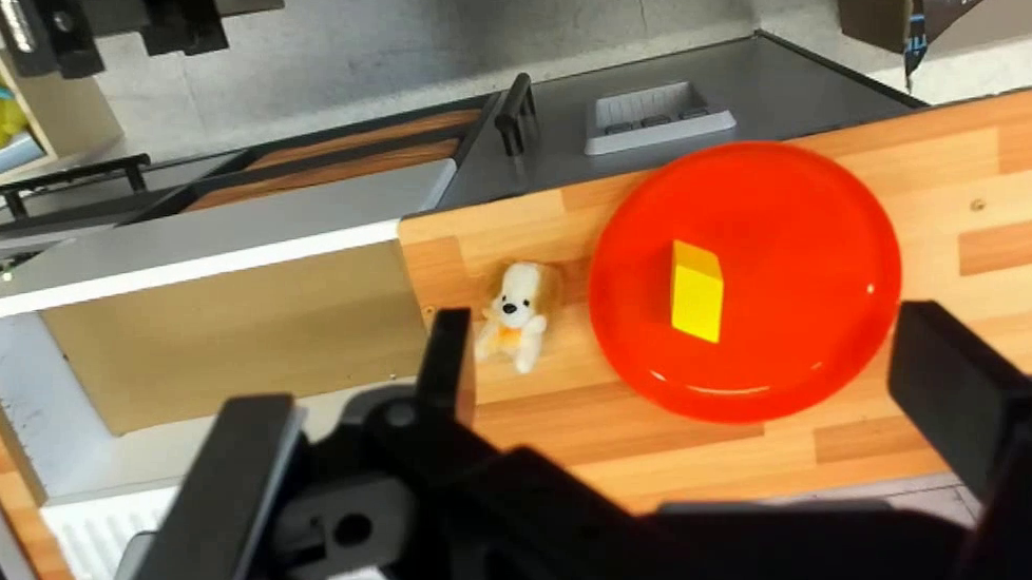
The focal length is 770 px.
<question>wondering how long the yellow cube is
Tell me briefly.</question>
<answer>5.3 cm end to end.</answer>
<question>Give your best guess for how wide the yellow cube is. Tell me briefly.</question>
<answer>2.8 cm wide.</answer>
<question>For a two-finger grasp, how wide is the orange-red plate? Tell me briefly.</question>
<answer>Roughly 18.1 cm.</answer>
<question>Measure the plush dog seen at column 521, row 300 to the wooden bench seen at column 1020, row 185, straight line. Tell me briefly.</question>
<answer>Estimated: 29.2 cm.</answer>
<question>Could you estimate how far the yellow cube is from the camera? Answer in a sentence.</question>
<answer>I'd estimate 43.2 cm.</answer>
